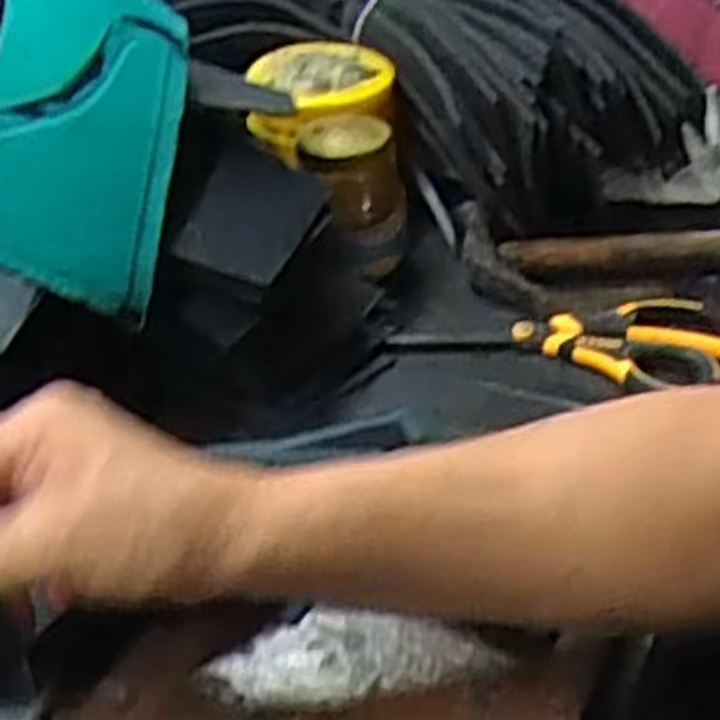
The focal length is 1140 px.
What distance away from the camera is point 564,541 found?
376 millimetres

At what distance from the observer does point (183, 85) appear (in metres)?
0.545

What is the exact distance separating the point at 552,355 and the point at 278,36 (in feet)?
0.996

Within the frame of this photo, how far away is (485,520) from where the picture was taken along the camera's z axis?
1.237 feet

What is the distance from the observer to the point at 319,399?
589 millimetres

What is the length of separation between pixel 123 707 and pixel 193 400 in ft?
0.597

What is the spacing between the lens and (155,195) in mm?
529

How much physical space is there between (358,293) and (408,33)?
0.578 ft

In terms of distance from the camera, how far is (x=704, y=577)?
370 millimetres

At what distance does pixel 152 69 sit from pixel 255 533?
26.0cm

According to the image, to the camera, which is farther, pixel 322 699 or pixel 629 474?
pixel 322 699

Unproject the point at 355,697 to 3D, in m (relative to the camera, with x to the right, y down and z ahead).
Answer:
(-0.002, 0.125, 0.420)

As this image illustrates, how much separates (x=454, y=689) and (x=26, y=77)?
0.320 meters

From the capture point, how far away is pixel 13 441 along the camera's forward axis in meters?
0.374

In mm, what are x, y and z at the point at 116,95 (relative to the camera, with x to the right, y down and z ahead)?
(-110, -120, 521)

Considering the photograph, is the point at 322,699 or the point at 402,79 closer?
the point at 322,699

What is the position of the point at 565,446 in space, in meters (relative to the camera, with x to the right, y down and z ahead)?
(0.070, 0.029, 0.385)

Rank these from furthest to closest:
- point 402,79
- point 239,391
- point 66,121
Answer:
point 402,79
point 239,391
point 66,121

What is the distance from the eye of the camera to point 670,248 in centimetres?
67.1

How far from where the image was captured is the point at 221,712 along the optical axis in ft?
1.354

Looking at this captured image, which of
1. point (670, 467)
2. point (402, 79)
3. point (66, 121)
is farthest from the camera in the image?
point (402, 79)

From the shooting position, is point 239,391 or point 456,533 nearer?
point 456,533

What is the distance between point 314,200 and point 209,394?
0.369ft
